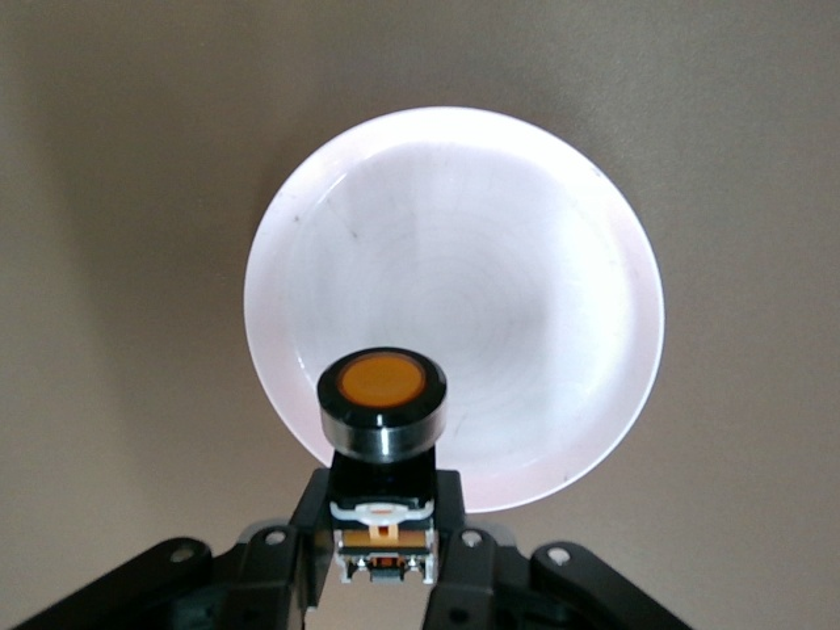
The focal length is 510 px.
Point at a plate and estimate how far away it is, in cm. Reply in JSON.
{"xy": [453, 235], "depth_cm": 22.5}
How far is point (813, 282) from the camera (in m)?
0.20
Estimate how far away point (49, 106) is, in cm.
24.7
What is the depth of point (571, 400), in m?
0.23
